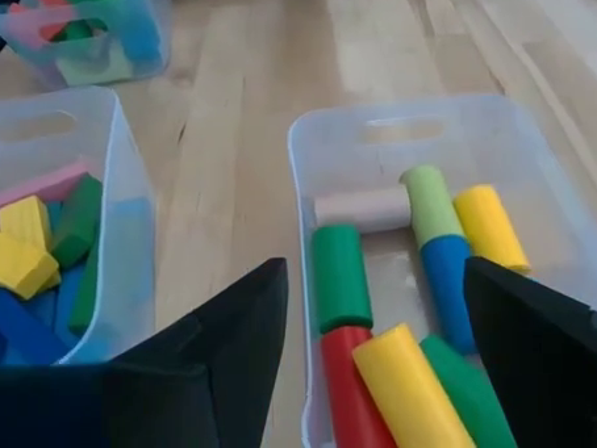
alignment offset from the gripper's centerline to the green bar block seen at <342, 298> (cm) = 0.7 left / 6.8 down
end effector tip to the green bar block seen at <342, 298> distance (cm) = 12.5
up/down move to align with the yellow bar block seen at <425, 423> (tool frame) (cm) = 8.8 down
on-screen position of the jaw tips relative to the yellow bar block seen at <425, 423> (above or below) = above
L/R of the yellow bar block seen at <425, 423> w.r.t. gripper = right
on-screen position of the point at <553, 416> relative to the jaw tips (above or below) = below
